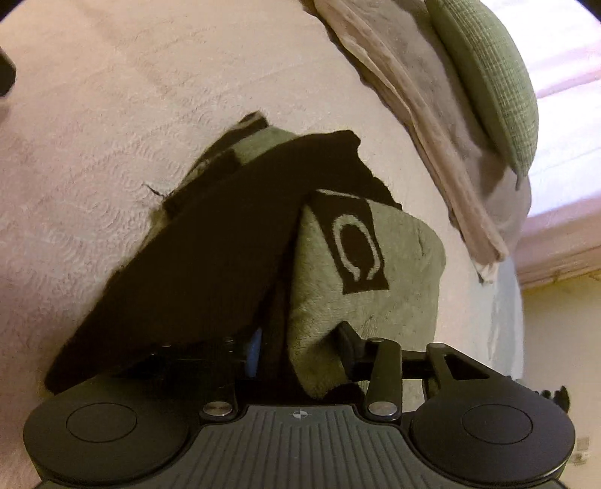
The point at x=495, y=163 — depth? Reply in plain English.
That's 379 millimetres.
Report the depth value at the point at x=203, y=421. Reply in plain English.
Somewhere near 51 millimetres.
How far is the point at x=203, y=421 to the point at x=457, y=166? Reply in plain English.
They're about 495 millimetres apart.
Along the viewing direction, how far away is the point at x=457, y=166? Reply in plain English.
That's 394 millimetres.
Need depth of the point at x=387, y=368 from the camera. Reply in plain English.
About 74 millimetres.
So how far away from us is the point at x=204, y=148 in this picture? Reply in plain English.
It's about 172 millimetres away.
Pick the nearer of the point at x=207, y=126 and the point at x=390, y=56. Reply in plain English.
That would be the point at x=207, y=126.
